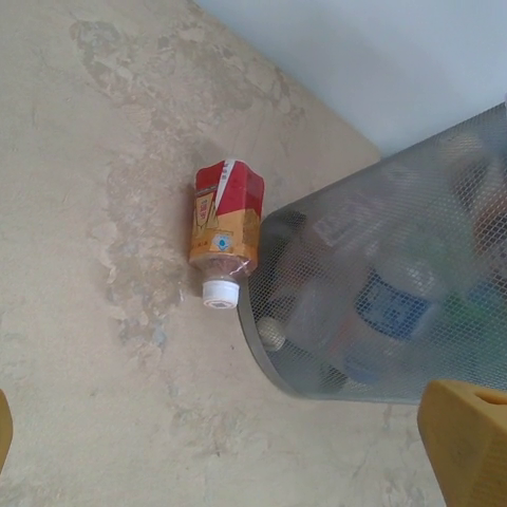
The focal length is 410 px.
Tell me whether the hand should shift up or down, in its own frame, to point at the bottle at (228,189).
Down.
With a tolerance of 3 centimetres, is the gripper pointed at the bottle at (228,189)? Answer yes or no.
No.
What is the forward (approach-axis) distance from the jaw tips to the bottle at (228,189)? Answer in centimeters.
27.5 centimetres.
